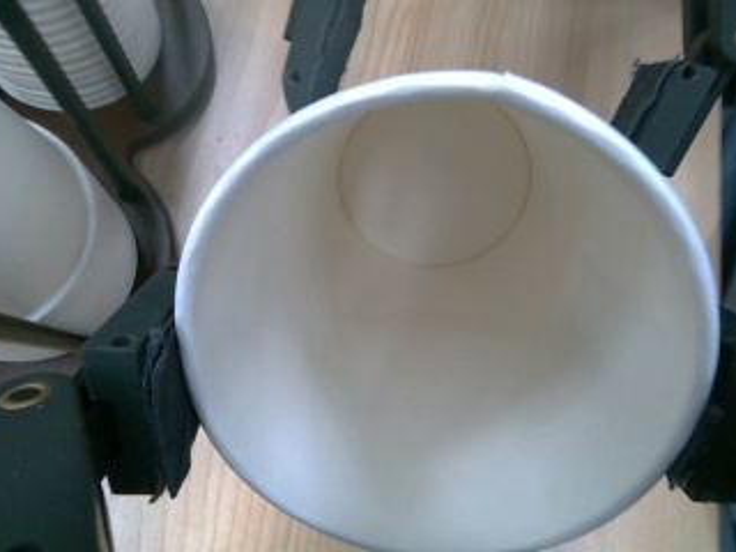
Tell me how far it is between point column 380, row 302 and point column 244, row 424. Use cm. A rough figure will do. 5
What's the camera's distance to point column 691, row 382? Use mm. 68
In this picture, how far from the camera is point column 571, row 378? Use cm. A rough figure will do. 9
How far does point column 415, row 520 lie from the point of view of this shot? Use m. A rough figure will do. 0.08
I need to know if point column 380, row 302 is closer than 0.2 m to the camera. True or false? True
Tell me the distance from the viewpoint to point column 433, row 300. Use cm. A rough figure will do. 13
